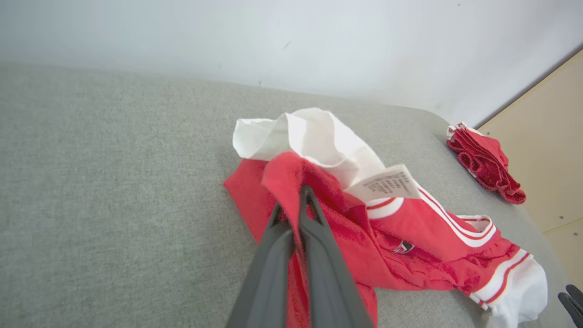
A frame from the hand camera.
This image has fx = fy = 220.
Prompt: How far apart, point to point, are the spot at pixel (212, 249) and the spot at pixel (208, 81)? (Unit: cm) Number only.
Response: 20.1

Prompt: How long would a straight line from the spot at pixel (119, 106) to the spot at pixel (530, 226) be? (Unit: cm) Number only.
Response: 64.2

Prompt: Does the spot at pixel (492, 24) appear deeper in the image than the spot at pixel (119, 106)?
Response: Yes.

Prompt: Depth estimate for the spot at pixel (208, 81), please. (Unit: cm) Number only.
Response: 27.0

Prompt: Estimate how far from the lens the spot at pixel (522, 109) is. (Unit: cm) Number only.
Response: 107.1

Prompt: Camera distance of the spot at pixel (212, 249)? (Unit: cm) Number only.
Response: 14.6

